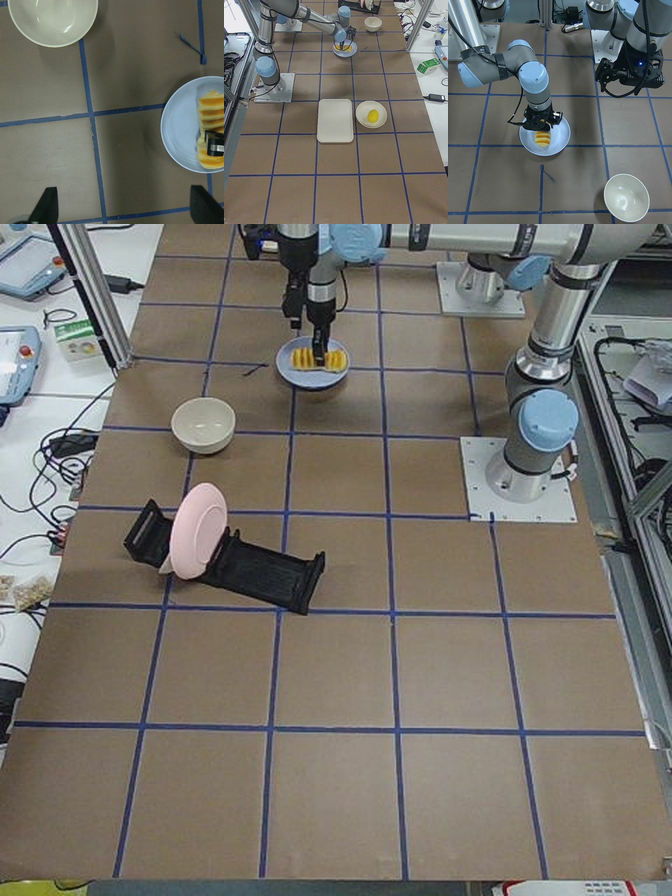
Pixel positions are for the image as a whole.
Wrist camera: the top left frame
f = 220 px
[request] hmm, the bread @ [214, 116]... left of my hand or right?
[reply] right
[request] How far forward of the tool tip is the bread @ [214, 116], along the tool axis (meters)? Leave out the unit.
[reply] 0.257
